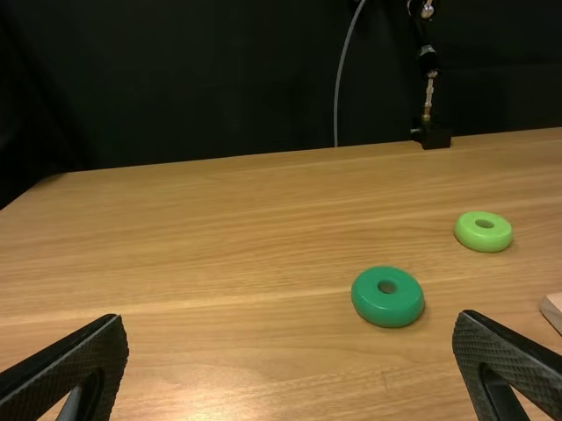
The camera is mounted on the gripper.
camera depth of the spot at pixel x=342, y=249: 0.36 m
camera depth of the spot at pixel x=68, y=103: 0.64 m
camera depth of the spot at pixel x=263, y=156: 0.60 m
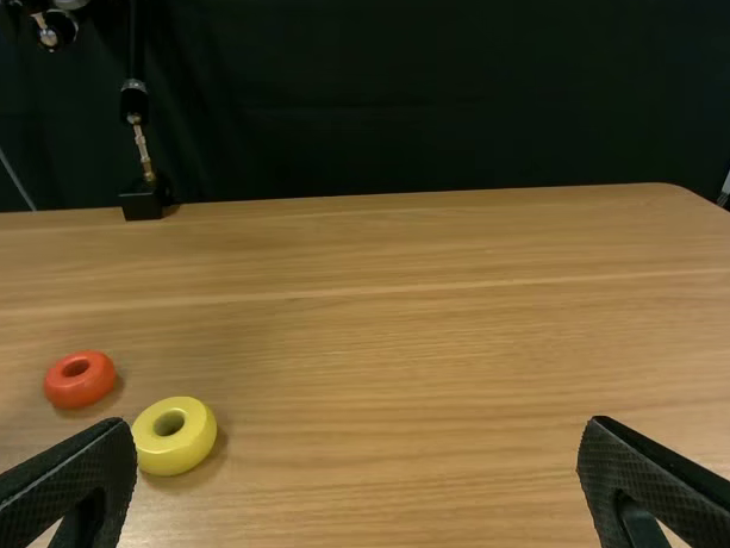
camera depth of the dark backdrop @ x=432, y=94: 0.67 m
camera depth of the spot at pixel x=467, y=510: 0.24 m
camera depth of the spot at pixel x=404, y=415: 0.30 m
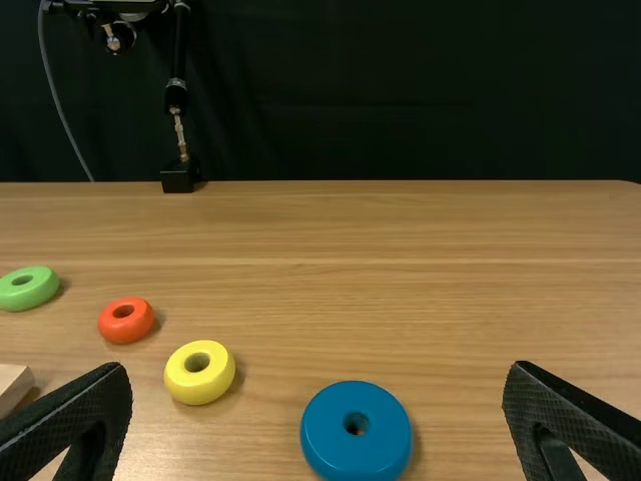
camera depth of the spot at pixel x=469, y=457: 0.23 m
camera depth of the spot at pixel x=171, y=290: 0.38 m
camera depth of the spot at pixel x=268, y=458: 0.23 m
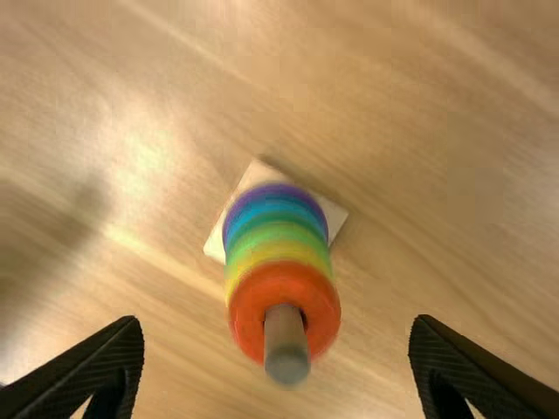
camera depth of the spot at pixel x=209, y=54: 0.26 m
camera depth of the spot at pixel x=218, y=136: 0.27 m
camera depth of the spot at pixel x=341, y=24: 0.25 m
